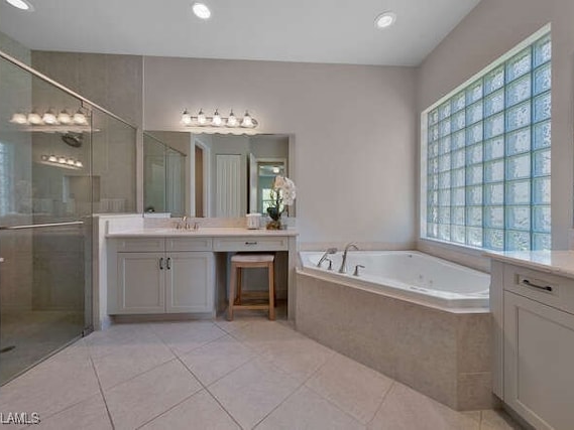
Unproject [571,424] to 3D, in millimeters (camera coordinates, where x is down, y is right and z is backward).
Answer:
(785, 1065, -987)

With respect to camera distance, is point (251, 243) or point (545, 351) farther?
point (251, 243)

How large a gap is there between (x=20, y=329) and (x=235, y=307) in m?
1.69

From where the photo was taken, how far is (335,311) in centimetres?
198

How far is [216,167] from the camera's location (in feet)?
9.89

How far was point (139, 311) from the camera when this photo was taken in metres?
2.44

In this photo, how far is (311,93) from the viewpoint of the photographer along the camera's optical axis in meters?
2.99

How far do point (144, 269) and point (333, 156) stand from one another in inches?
86.8

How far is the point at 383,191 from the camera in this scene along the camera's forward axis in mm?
3045

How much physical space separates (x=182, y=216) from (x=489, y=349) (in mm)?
2803

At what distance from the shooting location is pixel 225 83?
9.69 feet

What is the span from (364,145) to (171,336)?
8.74ft

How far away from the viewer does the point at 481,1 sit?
2025mm

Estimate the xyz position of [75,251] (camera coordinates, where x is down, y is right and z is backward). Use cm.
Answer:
(32, -187, -243)

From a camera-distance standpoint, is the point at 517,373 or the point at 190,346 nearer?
the point at 517,373

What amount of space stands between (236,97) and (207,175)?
0.92 metres

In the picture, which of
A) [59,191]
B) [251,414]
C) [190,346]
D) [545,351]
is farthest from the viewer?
[59,191]

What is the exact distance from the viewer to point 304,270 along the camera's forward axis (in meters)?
2.31

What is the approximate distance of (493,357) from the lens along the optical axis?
1.35 meters

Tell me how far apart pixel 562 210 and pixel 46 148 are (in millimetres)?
3947

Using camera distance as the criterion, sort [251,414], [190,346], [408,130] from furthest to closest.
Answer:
[408,130], [190,346], [251,414]

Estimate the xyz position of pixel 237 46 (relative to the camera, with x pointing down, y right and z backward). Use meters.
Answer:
(-1.68, -0.49, -2.70)

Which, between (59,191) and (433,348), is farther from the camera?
(59,191)
